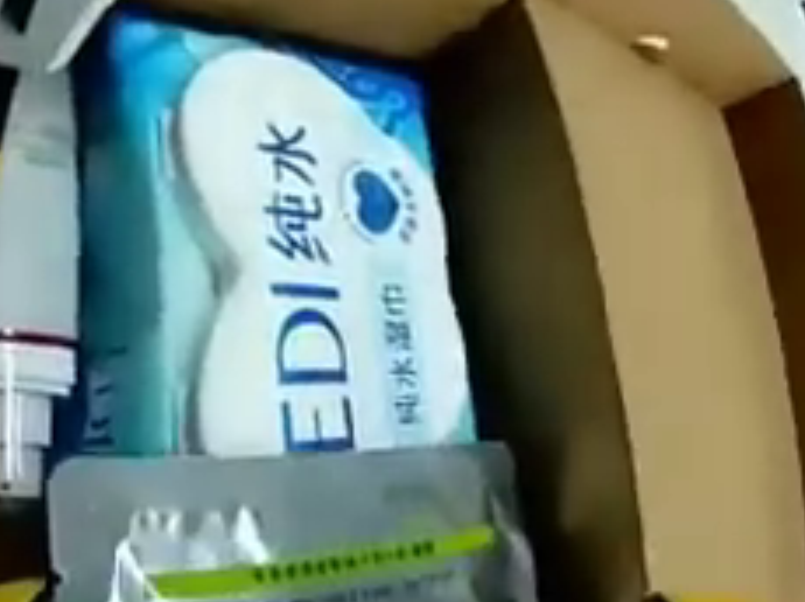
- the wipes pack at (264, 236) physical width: 8.8 centimeters
